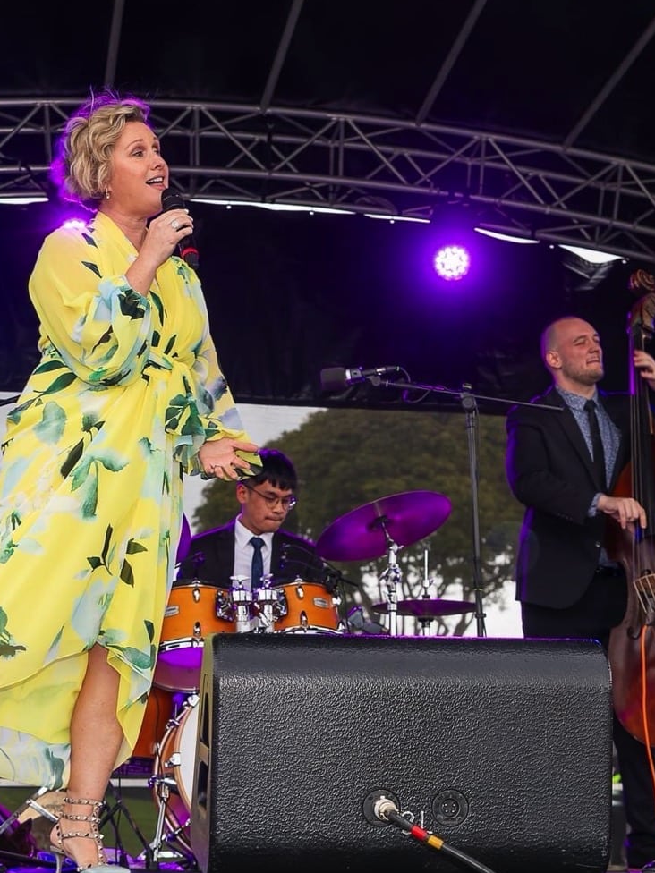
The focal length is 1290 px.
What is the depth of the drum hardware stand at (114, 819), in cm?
498.8
